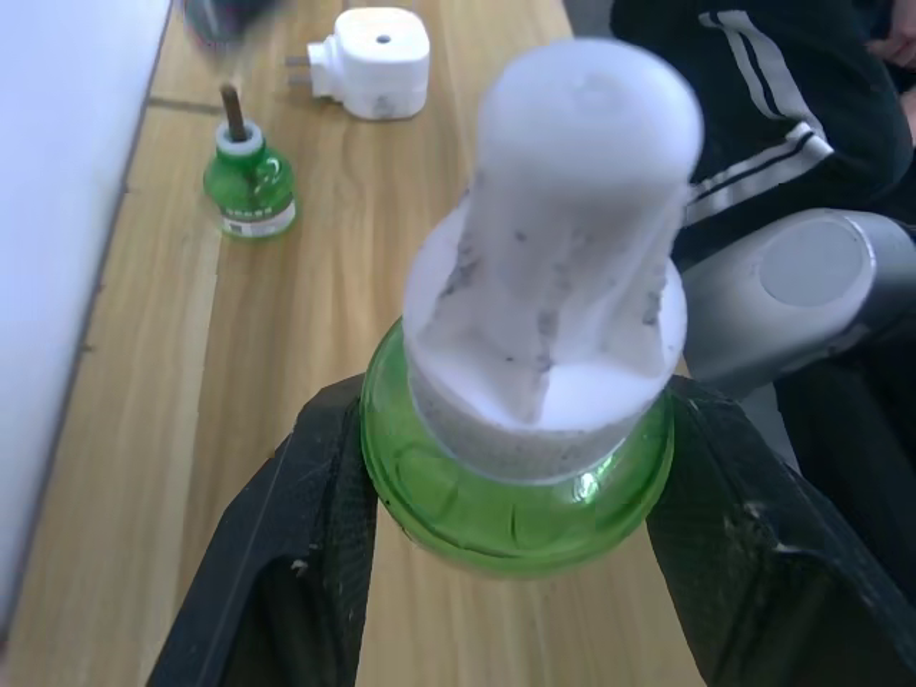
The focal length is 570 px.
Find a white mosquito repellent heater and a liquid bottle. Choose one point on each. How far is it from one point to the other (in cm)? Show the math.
White mosquito repellent heater: at (375, 59), depth ≈ 31.0 cm
Liquid bottle: at (251, 179), depth ≈ 26.2 cm
Difference in the image plane ≈ 9.5 cm
Depth difference = 31.0 - 26.2 = 4.8 cm
Distance = sqrt(difference in the image plane^2 + depth difference^2) = sqrt(9.5^2 + 4.8^2) = 10.6 cm
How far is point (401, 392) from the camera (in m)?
0.070
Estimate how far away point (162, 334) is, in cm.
25.6
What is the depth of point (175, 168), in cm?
30.5
